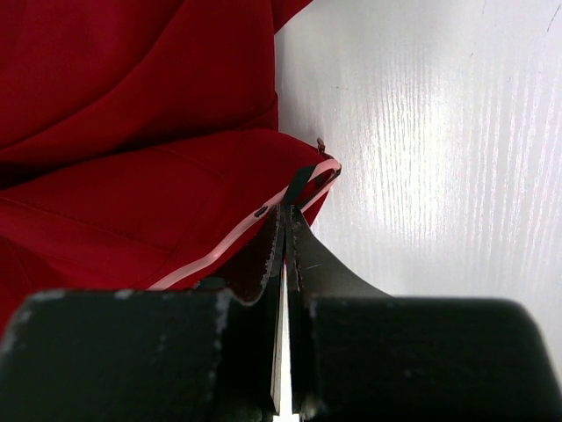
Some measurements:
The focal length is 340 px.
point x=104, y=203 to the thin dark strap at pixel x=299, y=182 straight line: 10.3 cm
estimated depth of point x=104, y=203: 18.0 cm
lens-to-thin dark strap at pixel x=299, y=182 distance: 17.1 cm
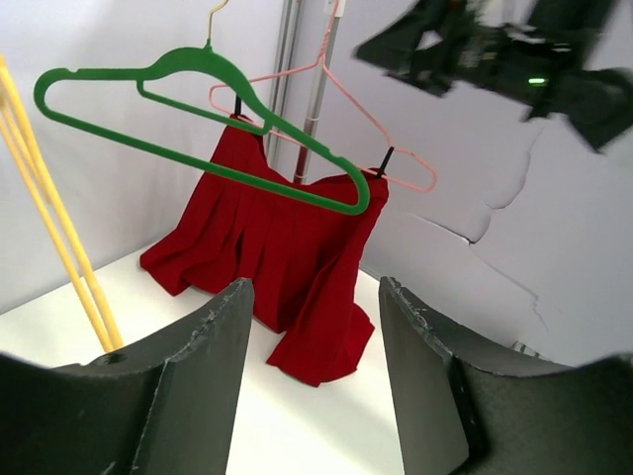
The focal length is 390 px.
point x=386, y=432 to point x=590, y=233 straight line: 50.1 cm
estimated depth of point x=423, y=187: 81.8 cm
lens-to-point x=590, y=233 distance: 67.5 cm
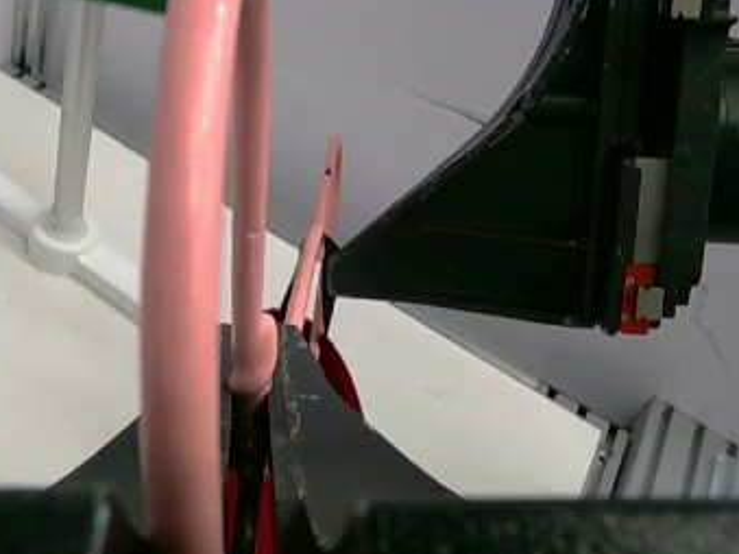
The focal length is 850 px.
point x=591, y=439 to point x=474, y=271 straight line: 53.9 cm
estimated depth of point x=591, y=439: 74.7 cm
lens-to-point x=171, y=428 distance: 6.5 cm
